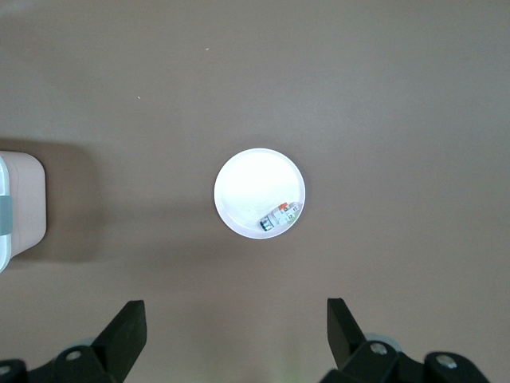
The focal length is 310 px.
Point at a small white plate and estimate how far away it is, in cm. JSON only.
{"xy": [259, 179], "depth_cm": 63.2}
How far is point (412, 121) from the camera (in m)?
0.620
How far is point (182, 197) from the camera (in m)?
0.643
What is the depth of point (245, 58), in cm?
60.8
